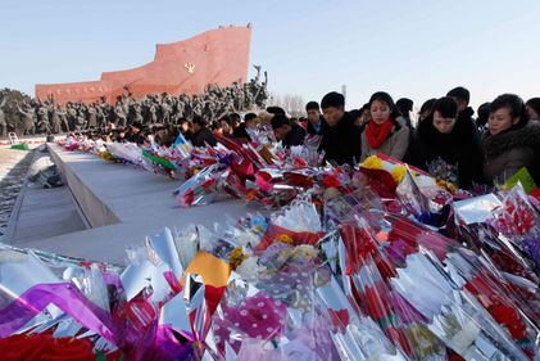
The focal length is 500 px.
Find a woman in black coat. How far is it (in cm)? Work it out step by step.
Location: (448, 143)
Edges: (429, 117), (476, 181)
Size in pixels = √((476 − 429)² + (181 − 117)²) = 79 px
Actual size ≈ 58.1 cm
Distance = focal length × actual size ÷ size in pixels = 500 × 58.1 ÷ 79 = 367.7 cm
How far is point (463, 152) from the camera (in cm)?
354.2
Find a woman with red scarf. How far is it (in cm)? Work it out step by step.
Location: (384, 129)
Edges: (382, 91), (386, 154)
Size in pixels = √((386 − 382)² + (154 − 91)²) = 63 px
Actual size ≈ 48.5 cm
Distance = focal length × actual size ÷ size in pixels = 500 × 48.5 ÷ 63 = 384.9 cm
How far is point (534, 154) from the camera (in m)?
3.152
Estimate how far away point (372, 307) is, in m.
1.836
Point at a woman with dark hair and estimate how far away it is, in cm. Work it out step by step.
Location: (509, 139)
Edges: (502, 181), (516, 95)
Size in pixels = √((516 − 502)² + (181 − 95)²) = 87 px
Actual size ≈ 56.3 cm
Distance = focal length × actual size ÷ size in pixels = 500 × 56.3 ÷ 87 = 323.6 cm
